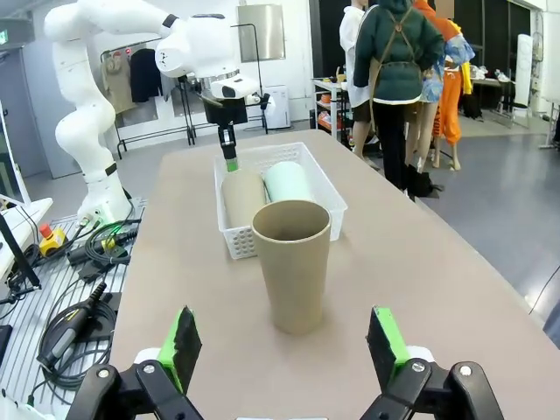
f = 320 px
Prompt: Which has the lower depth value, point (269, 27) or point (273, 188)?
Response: Point (273, 188)

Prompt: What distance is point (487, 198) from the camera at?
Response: 2.23 m

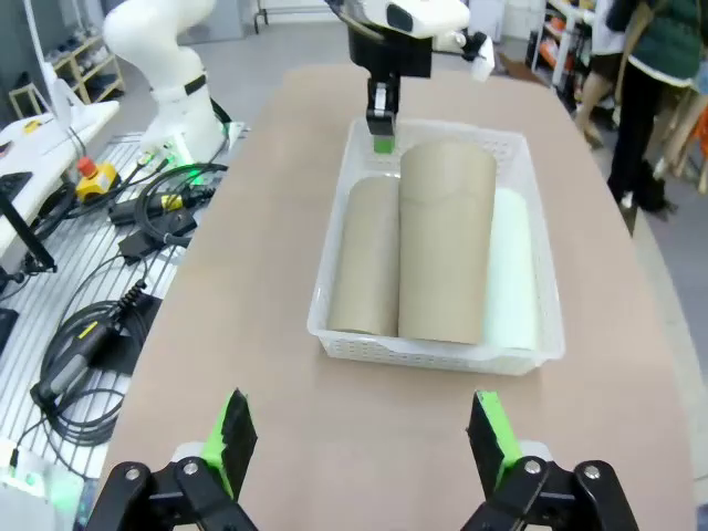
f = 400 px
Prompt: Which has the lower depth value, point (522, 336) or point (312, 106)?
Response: Point (522, 336)

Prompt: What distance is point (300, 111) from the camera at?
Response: 0.66 m

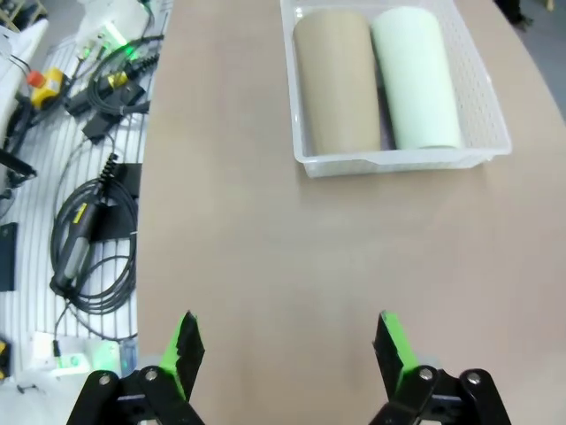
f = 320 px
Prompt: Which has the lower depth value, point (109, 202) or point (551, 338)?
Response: Point (551, 338)

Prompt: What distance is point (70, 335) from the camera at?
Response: 0.45 m

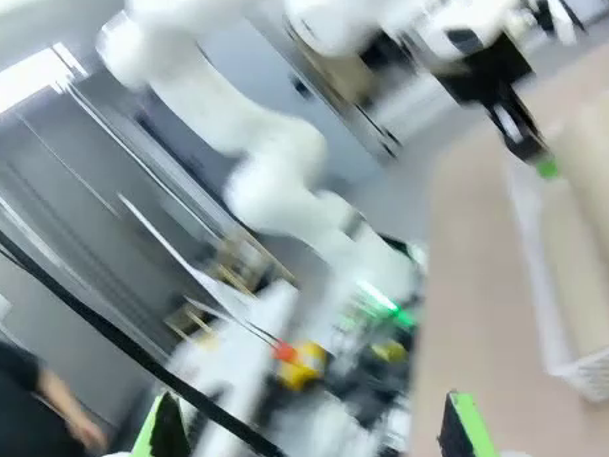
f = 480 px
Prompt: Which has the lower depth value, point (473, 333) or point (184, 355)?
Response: Point (473, 333)

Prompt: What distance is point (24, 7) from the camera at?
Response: 2.30 m

